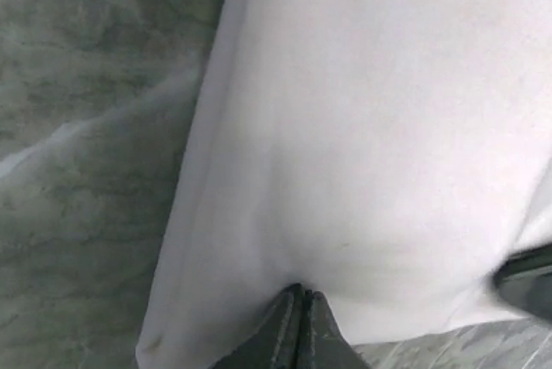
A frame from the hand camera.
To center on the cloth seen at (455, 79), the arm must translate right.
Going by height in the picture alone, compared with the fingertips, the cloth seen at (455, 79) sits higher.
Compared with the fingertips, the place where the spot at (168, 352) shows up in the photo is lower.
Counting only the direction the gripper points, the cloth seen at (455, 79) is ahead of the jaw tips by 3.5 cm.
